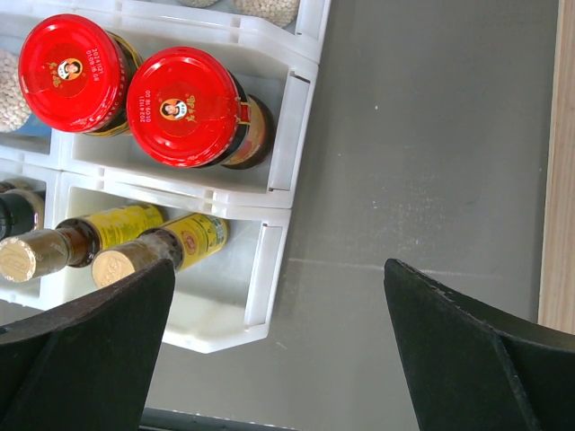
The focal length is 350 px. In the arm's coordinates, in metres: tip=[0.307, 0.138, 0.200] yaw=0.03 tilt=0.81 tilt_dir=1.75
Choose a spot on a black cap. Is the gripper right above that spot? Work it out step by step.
Black cap: at (16, 211)
Going straight down, the gripper lands at: (311, 225)
Offset right in the image ≈ -0.215 m
Offset up in the image ≈ 0.014 m
Image right, in the arm's axes = (cos(yaw), sin(yaw)) = (cos(0.03), sin(0.03)) = (1.000, 0.030)
Image up, in the arm's axes = (-sin(yaw), cos(yaw)) = (-0.030, 1.000)
Move = offset right × image right + offset up × image up = -0.215 × (1.000, 0.030) + 0.014 × (-0.030, 1.000) = (-0.215, 0.008) m
Target = tip + move = (0.307, 0.138) + (-0.215, 0.008) = (0.092, 0.146) m
Distance to move = √((-0.215)² + 0.008²) = 0.215 m
Lined up (within 0.02 m)? 0.215 ≥ 0.02, so no
